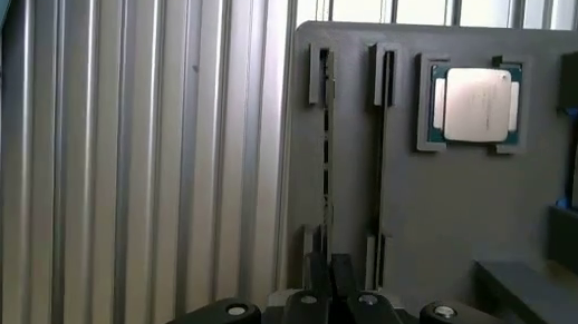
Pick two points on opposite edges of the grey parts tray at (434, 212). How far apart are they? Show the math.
True span: about 17.1 cm
Opposite edges: (289, 163), (566, 173)
Span in pixels = sqrt((566 - 289)^2 + (173 - 163)^2) = 277 px
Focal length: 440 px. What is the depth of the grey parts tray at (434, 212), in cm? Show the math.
Depth = focal length * true span / span in pixels = 440 * 17.1 / 277 = 27.2 cm
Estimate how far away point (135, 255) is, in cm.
27.7
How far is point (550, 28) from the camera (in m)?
0.271
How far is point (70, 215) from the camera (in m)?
0.275
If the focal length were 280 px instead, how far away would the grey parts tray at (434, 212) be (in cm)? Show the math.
Depth = focal length * true span / span in pixels = 280 * 17.1 / 277 = 17.3 cm
